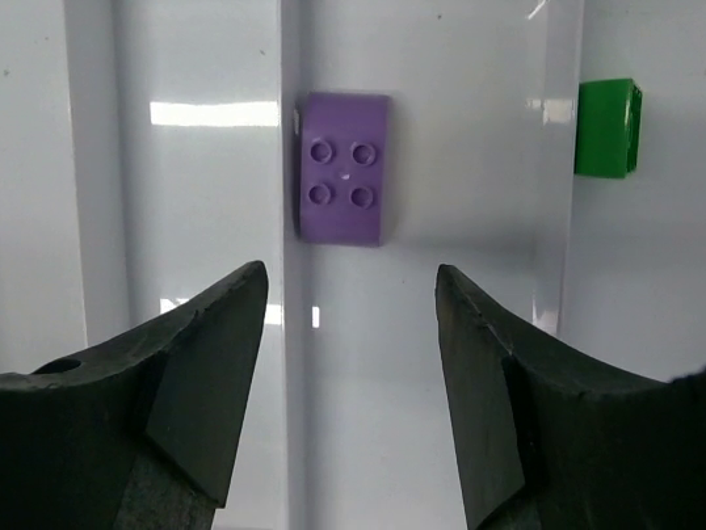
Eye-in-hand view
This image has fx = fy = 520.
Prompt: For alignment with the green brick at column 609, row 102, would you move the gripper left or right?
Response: Right

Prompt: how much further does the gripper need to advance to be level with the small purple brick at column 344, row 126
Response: 6.6 cm

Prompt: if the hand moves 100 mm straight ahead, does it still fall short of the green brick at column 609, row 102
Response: No

